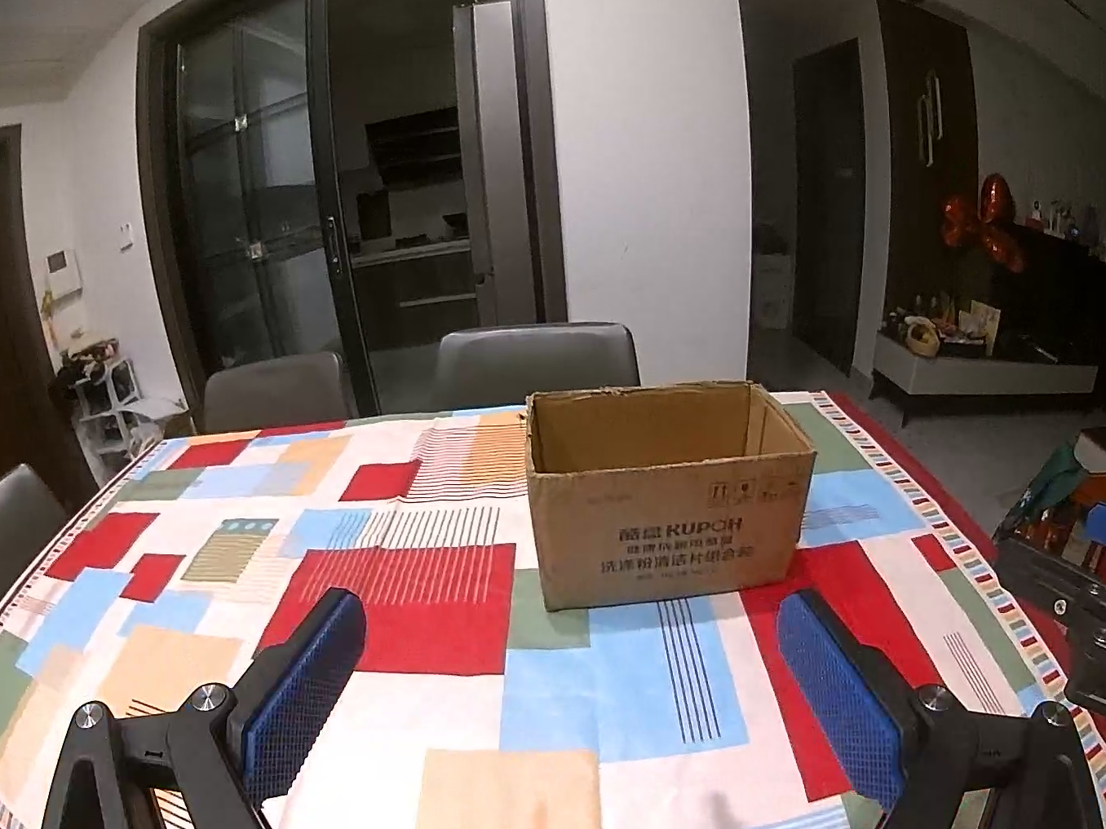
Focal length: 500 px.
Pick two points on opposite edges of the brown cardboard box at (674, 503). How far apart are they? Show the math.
Real size ≈ 20.3 cm
Edges: (663, 387), (684, 596)
Size in the image = √((684 - 663)² + (596 - 387)²) = 210 px
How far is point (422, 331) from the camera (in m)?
3.481
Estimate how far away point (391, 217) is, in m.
3.434
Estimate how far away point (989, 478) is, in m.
1.688
